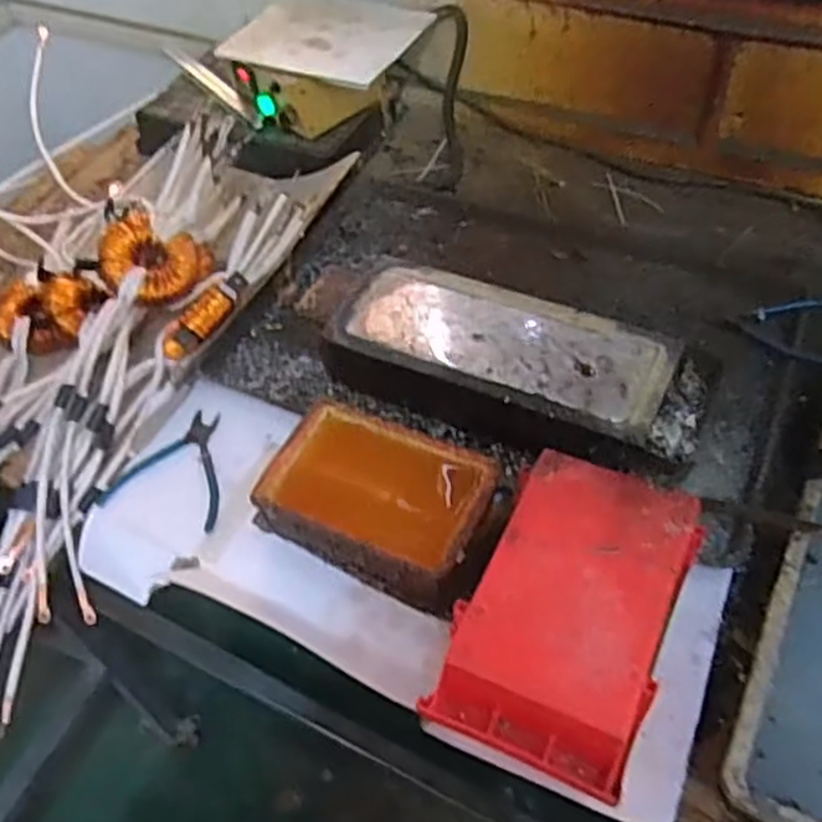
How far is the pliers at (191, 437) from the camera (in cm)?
83.5
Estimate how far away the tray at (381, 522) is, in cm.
74.6
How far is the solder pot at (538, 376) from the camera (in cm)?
83.0
